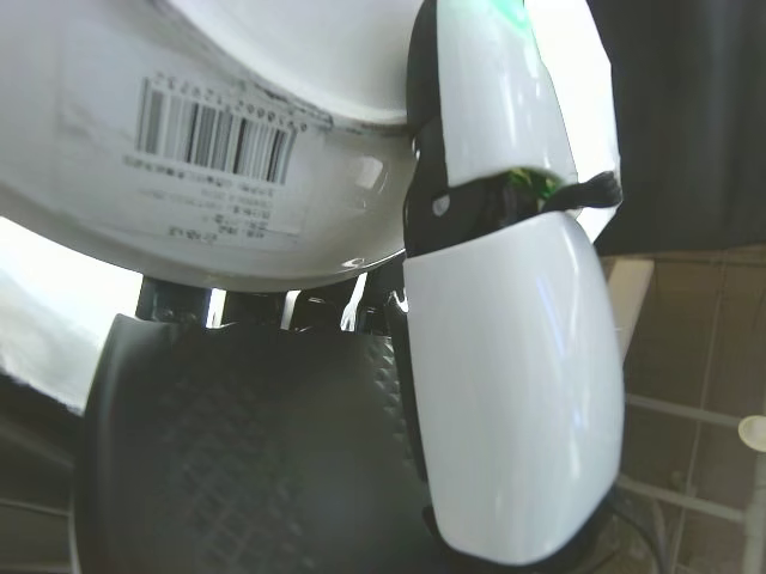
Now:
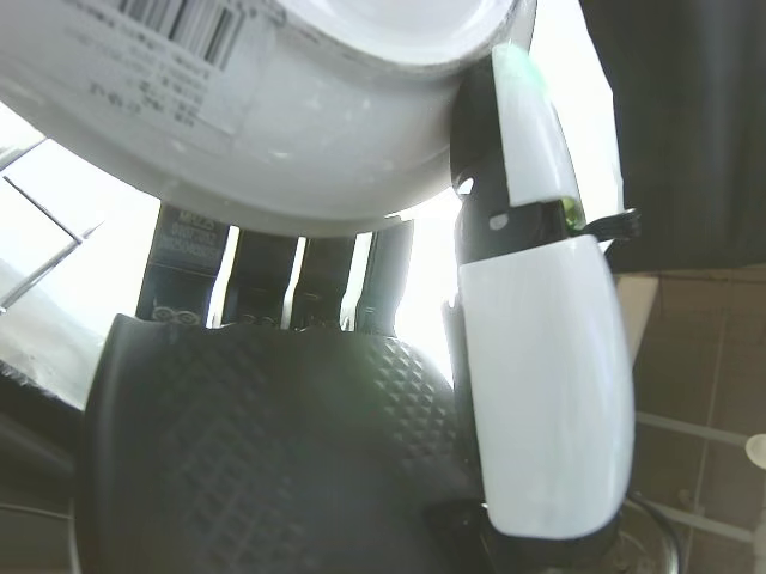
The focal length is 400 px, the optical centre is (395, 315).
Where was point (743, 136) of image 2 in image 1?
[742, 113]
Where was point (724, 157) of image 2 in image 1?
[722, 134]
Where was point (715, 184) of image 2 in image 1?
[712, 163]
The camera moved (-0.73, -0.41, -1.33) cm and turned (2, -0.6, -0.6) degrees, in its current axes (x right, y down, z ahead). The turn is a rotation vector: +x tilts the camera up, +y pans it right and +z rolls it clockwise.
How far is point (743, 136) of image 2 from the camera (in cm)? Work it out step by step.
Same point in image 1: (742, 113)
Lens distortion: too large to triangulate
Depth by eye ≈ 64.1 cm
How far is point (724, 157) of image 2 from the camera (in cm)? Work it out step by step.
Same point in image 1: (722, 134)
Lens distortion: too large to triangulate
Depth by eye ≈ 68.2 cm
